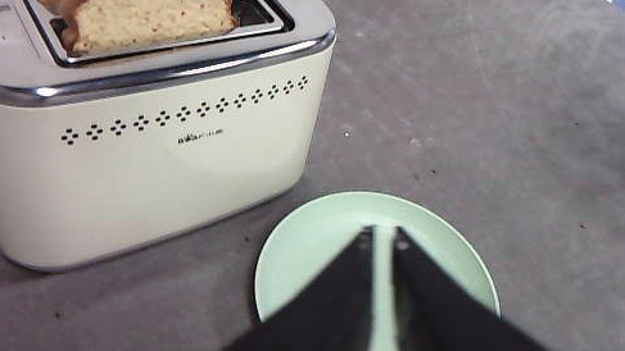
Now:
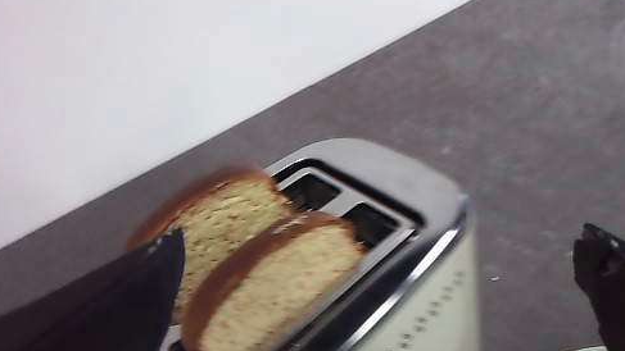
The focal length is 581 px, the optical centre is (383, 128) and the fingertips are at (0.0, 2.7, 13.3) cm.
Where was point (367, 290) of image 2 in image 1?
[223, 48]
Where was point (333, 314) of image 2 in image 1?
[189, 51]
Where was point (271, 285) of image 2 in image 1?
[149, 3]
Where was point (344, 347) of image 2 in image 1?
[187, 72]
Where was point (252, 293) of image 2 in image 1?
out of view
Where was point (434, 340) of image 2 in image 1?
[263, 117]
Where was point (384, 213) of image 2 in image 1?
[265, 10]
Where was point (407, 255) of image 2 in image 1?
[266, 42]
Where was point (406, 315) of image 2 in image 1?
[246, 79]
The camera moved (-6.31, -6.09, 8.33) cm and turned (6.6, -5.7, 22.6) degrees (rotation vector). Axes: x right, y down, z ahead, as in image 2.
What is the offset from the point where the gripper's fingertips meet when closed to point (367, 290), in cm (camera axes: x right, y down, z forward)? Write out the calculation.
In image 1: (223, 48)
Lens distortion: small
Corrected for the turn = (223, 48) rotated by (-6.6, 5.7, -22.6) degrees = (278, 169)
Parallax in y = 169 - 290 = -121 px
Pixels from centre = 169 - 128 = 41 px
Depth = (focal length * move down - pixels from centre * move ahead) / parallax = (581 * (-6.09) - 41 * 8.33) / (-121) = (-3538.29 - 341.53) / (-121) = -3879.82 / (-121) = 32.1 cm
Right of the camera = (x - centre x) * depth / focal length = (367 - 383) * 32.1 / 581 = -0.9 cm
Down from the camera = (y - centre y) * depth / focal length = (290 - 128) * 32.1 / 581 = 9.0 cm
Offset = (right, down, depth) - fingertips = (-0.9, 9.0, 32.1) - (0.0, 2.7, 13.3) = (-0.9, 6.3, 18.8) cm
Is that point where the fingertips would close? no
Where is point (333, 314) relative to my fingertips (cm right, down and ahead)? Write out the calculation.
In image 1: (189, 51)
Lens distortion: small
Corrected for the turn = (189, 51) rotated by (-6.6, 5.7, -22.6) degrees = (249, 185)
Parallax in y = 185 - 314 = -129 px
Pixels from centre = 185 - 128 = 57 px
Depth = (focal length * move down - pixels from centre * move ahead) / parallax = (581 * (-6.09) - 57 * 8.33) / (-129) = (-3538.29 - 474.81) / (-129) = -4013.1 / (-129) = 31.1 cm
Right of the camera = (x - centre x) * depth / focal length = (333 - 383) * 31.1 / 581 = -2.7 cm
Down from the camera = (y - centre y) * depth / focal length = (314 - 128) * 31.1 / 581 = 10.0 cm
Offset = (right, down, depth) - fingertips = (-2.7, 10.0, 31.1) - (0.0, 2.7, 13.3) = (-2.7, 7.3, 17.8) cm
Is that point where the fingertips would close? no
